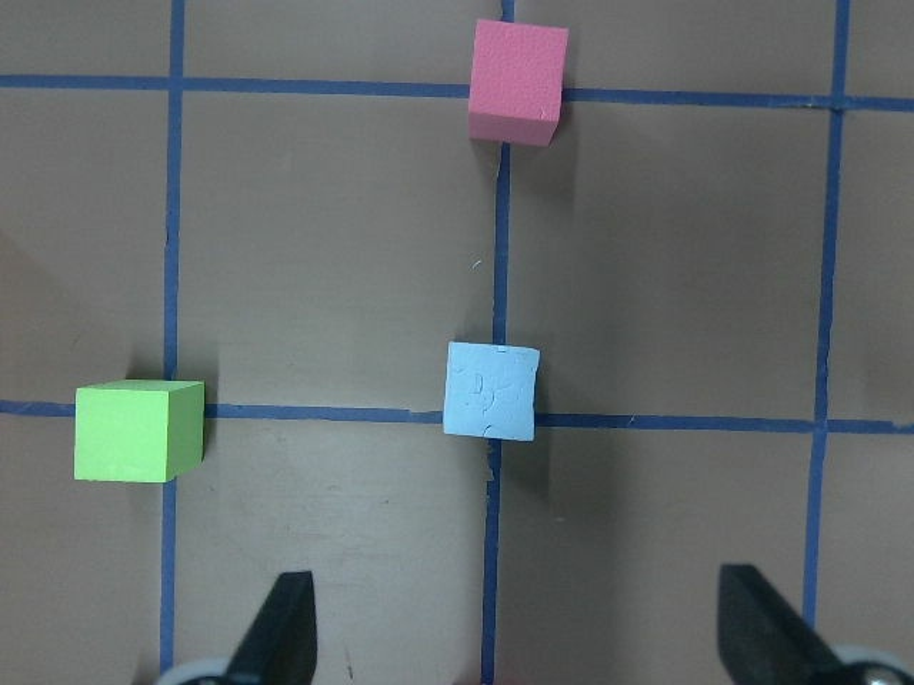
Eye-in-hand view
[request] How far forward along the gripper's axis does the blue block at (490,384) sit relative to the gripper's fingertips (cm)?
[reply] ~27.0 cm.
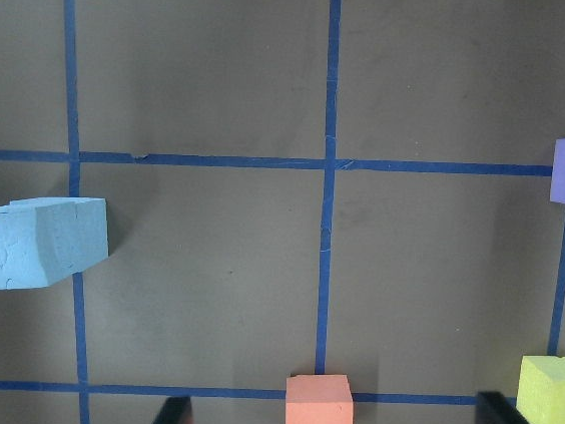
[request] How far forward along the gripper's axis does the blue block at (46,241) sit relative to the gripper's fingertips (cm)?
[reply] ~19.3 cm.
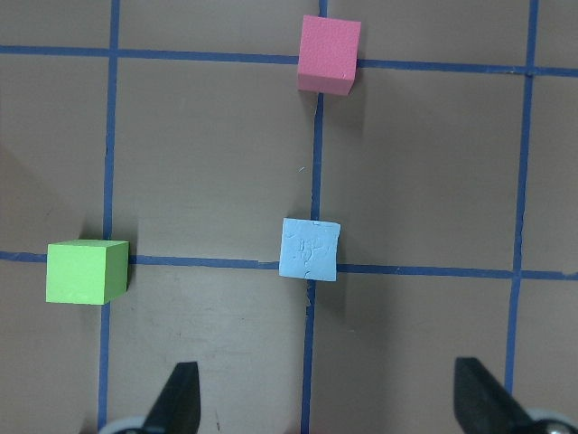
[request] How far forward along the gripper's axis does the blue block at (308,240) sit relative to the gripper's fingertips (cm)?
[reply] ~27.1 cm.
